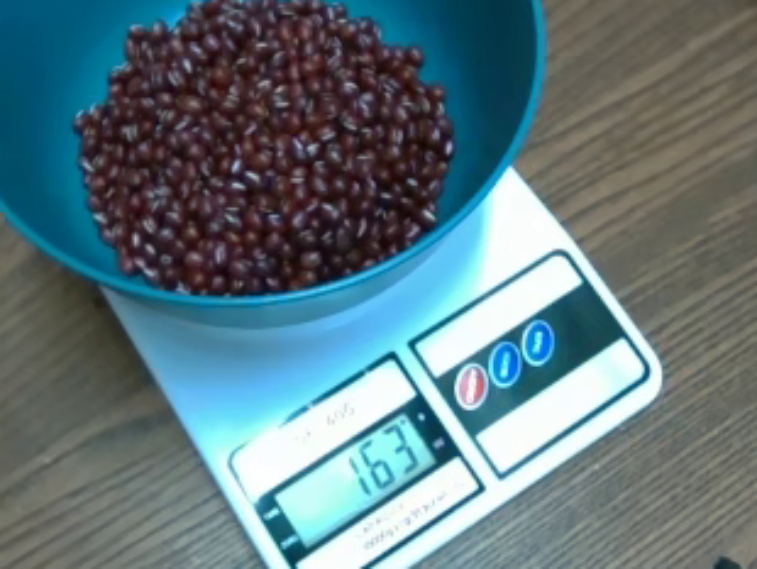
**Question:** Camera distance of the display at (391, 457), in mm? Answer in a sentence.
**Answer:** The estimated depth of the display at (391, 457) from the camera is 266 millimeters.

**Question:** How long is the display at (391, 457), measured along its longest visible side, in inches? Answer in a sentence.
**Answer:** The physical length of the display at (391, 457) comes to roughly 2.0 inches.

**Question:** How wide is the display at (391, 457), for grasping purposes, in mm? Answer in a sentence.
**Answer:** The real width of the display at (391, 457) is roughly 20 millimeters.

